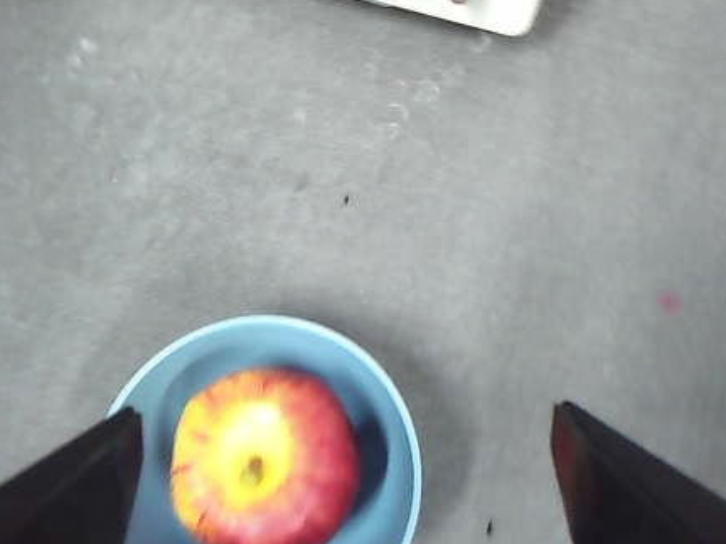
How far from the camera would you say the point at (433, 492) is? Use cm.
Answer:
32.7 centimeters
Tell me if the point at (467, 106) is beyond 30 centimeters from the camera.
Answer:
yes
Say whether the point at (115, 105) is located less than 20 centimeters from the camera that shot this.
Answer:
no
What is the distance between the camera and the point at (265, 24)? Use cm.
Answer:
41.5 centimeters
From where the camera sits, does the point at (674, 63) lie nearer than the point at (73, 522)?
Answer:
no
